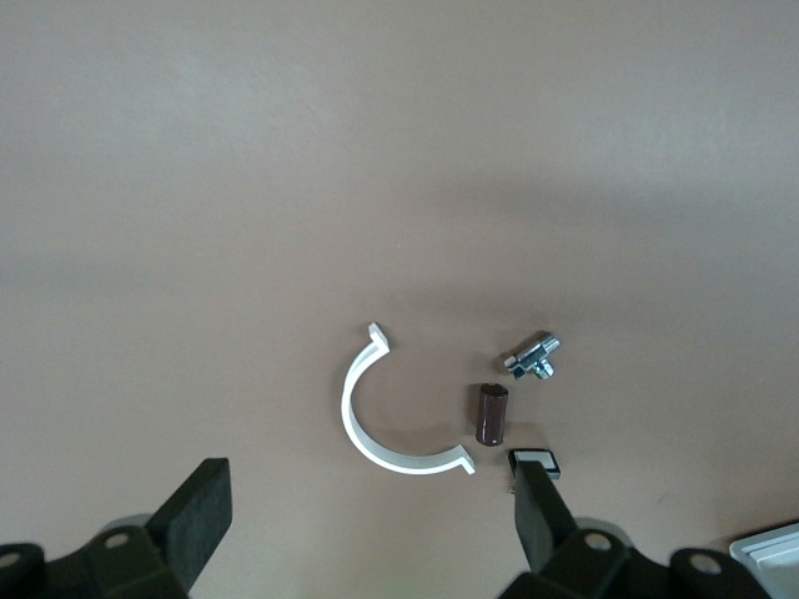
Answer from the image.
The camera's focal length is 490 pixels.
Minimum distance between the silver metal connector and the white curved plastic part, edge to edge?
9.3 centimetres
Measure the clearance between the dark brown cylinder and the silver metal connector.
1.6 centimetres
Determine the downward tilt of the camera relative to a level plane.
72 degrees
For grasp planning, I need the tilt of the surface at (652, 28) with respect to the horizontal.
0 degrees
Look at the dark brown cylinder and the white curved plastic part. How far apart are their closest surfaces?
2.1 centimetres
